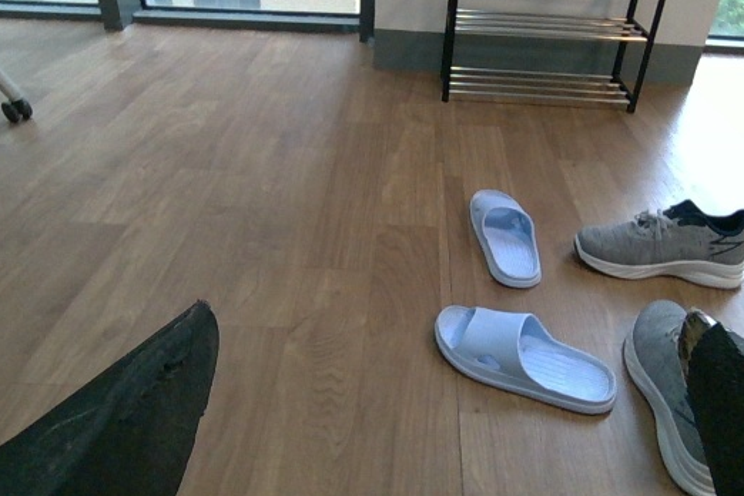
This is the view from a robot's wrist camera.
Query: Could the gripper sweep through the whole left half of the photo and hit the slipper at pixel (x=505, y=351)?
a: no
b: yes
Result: a: no
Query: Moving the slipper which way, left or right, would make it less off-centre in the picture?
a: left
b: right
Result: a: left
